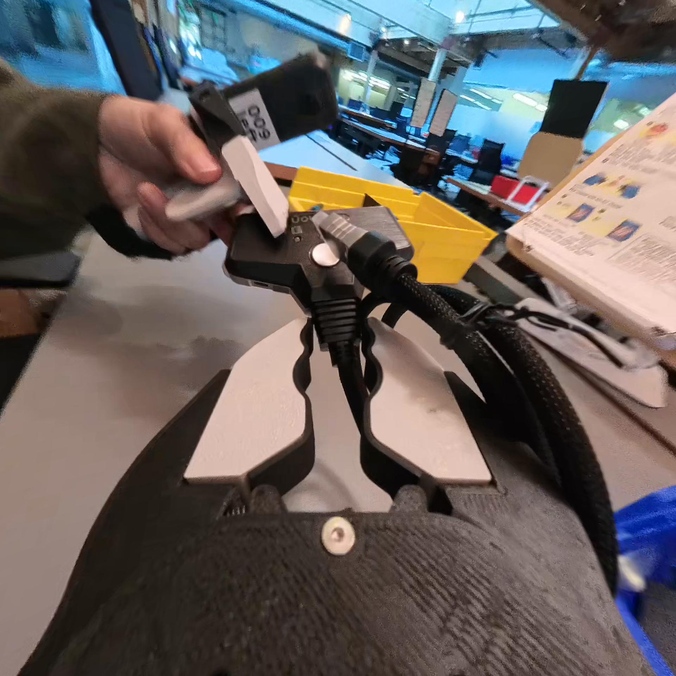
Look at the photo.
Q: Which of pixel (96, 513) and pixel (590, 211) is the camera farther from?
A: pixel (590, 211)
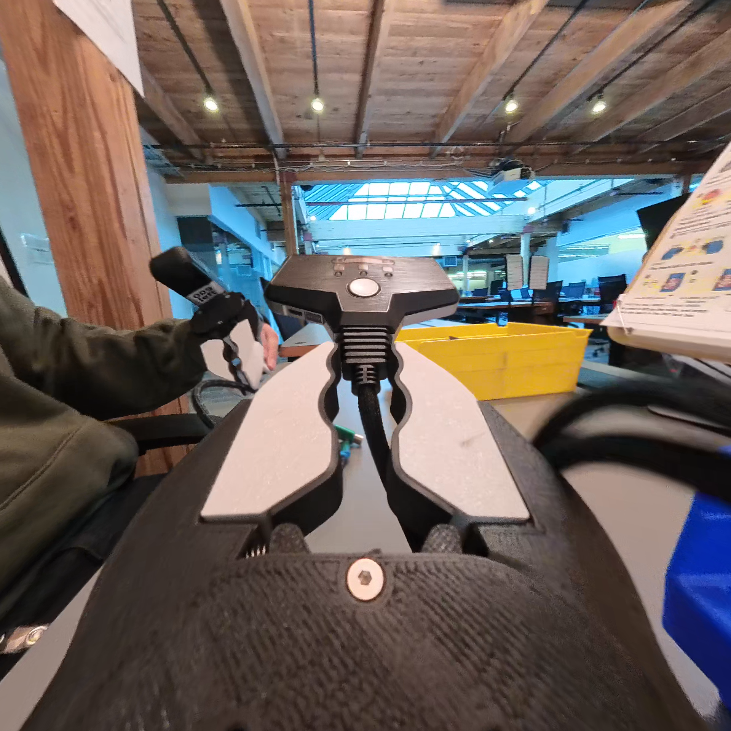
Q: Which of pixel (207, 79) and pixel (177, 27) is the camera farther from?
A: pixel (207, 79)
